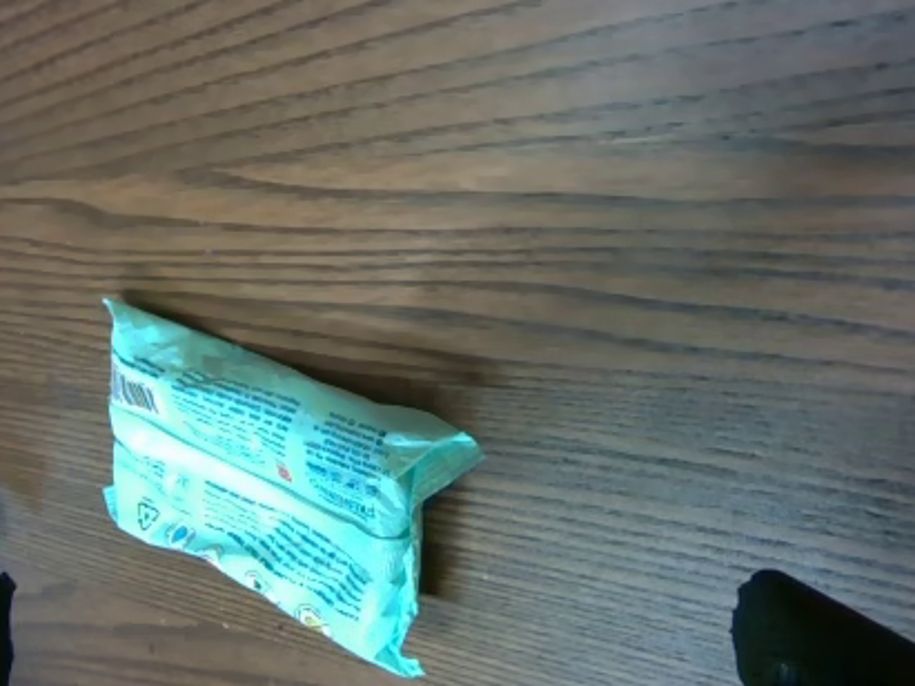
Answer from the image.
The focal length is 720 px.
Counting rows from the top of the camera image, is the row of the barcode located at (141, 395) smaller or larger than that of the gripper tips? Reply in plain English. The row number is smaller for the barcode located at (141, 395).
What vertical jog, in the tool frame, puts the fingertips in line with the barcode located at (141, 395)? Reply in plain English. Shift 31 millimeters down.
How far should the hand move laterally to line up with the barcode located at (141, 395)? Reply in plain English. Roughly 74 millimeters to the left.
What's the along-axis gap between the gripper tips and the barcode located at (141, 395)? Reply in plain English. Close to 113 millimeters.
